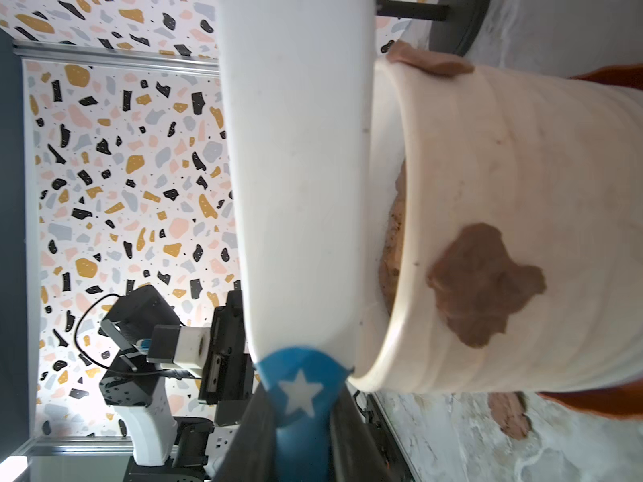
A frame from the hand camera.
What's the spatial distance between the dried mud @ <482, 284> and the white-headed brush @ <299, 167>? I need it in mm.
I'd say 86 millimeters.
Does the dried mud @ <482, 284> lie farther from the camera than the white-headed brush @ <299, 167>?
yes
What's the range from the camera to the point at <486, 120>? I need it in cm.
I'd say 11.2 centimeters.
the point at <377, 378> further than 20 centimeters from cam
no
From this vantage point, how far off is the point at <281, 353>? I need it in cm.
That's 6.6 centimeters.
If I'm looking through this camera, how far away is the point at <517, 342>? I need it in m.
0.117 meters, roughly.
